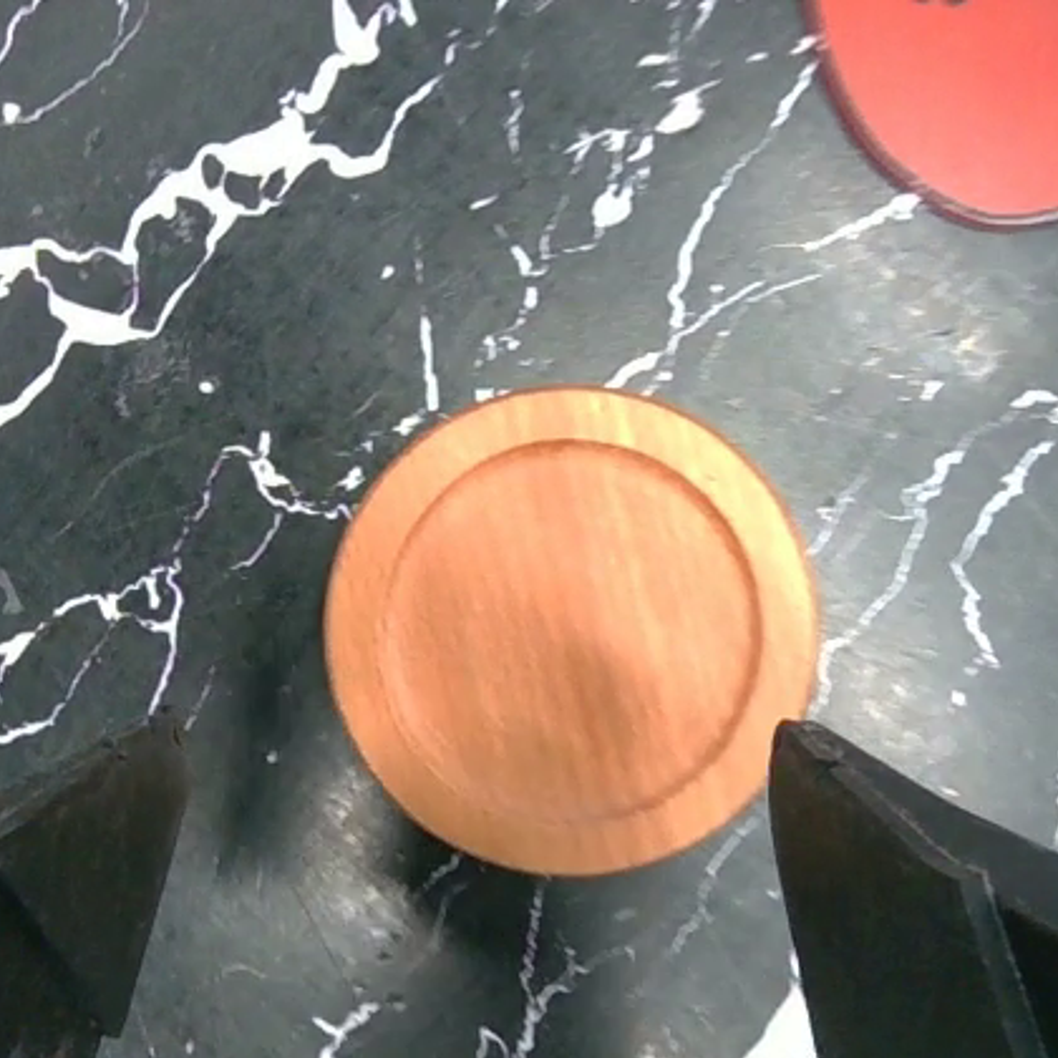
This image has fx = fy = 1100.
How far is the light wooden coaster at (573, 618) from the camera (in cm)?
20.1
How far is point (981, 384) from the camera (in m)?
0.21
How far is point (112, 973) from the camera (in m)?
0.12
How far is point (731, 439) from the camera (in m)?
0.20
